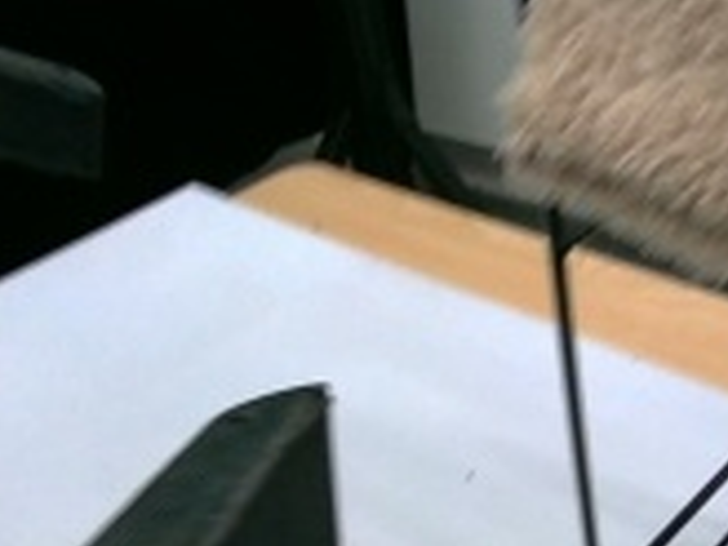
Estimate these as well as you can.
Measured from the camera, the farther of the spot at <170, 437> and the spot at <206, 210> is the spot at <206, 210>.
Of the spot at <676, 335> and the spot at <330, 184>, the one nearer the lens is the spot at <676, 335>.
Between the spot at <344, 455> and the spot at <344, 59>, the one that lies farther from the camera is the spot at <344, 59>.
The 3D distance between the spot at <330, 184> and the spot at <344, 455> comes to 34.1 cm.
The z-distance from the camera to the spot at <219, 170> is 183.2 cm.
